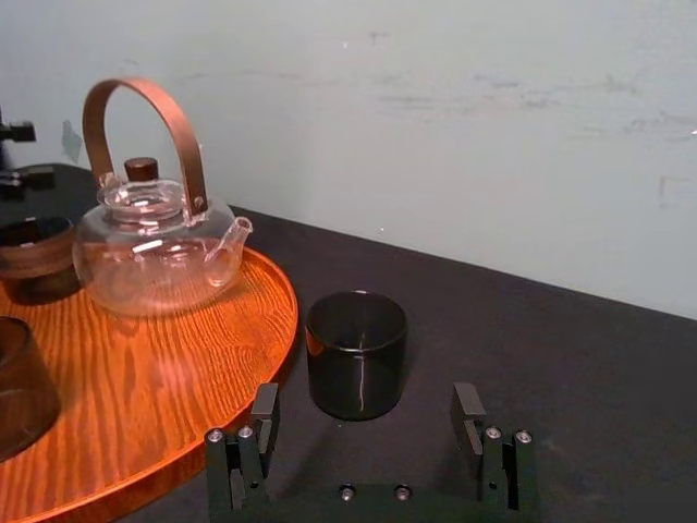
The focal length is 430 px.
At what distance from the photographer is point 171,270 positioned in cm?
34.5

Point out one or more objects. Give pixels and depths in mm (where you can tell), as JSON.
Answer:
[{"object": "glass", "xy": [356, 353]}, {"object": "tray", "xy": [164, 361], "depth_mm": 319}]

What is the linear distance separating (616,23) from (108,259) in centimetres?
43.7

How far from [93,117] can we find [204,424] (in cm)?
27.6

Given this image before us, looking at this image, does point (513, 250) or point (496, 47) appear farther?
point (513, 250)

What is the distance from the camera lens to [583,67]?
1.134 ft

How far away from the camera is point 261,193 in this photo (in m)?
0.590

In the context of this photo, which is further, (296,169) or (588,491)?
(296,169)

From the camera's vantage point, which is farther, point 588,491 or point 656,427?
point 656,427

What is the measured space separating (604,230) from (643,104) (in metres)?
0.109

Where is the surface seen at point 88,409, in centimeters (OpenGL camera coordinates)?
(-17.1, -9.2, -27.8)

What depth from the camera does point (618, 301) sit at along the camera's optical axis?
0.401 meters

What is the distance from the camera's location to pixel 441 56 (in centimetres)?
39.7

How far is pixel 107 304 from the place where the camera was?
0.355 m

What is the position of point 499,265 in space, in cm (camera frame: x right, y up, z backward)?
(15.8, 0.3, -45.6)

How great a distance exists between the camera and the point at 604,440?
262 mm

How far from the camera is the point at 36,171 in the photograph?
1.198 feet

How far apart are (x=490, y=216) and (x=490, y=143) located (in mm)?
73
